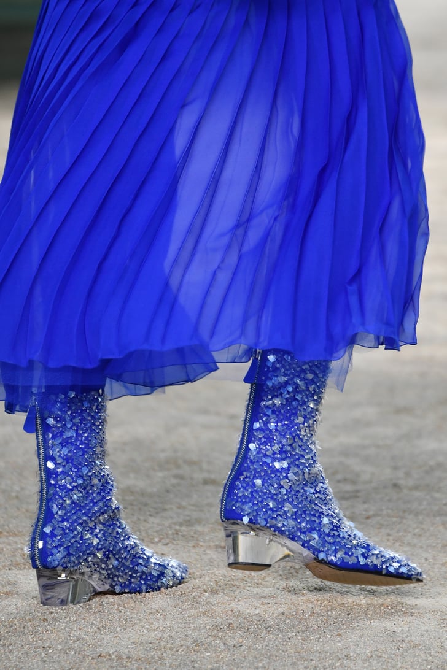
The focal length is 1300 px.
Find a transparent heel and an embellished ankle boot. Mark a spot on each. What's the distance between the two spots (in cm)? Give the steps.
Transparent heel: at (66, 587), depth ~ 172.8 cm
Embellished ankle boot: at (293, 486), depth ~ 173.8 cm
Offset in the image plane ~ 33.1 cm
Depth offset = 173.8 - 172.8 = 1.0 cm
Distance = sqrt(offset in the image plane**2 + depth offset**2) = sqrt(33.1**2 + 1.0**2) = 33.1 cm
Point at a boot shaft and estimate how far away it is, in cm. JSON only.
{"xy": [70, 476], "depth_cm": 171.6}
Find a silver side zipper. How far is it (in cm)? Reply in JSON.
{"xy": [242, 437], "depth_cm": 175.9}
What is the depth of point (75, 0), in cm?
174.7
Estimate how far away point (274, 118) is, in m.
1.69
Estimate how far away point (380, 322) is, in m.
1.66
